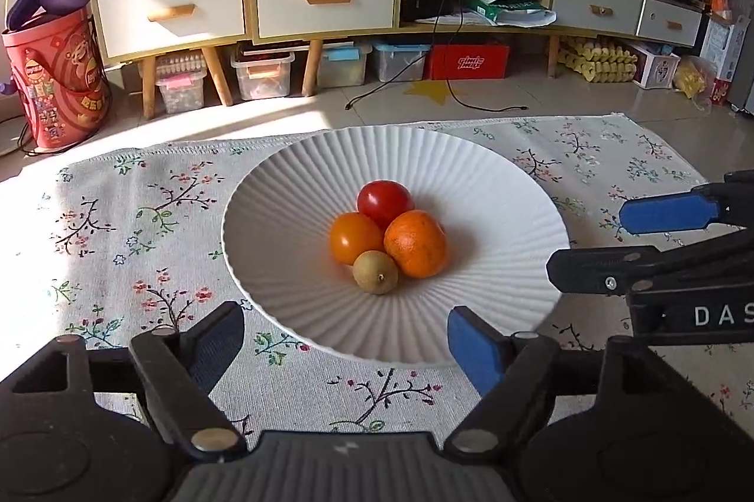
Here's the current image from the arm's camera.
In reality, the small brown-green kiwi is 26 mm wide.
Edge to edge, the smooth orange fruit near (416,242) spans 33 mm.
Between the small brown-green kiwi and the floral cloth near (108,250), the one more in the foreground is the small brown-green kiwi.
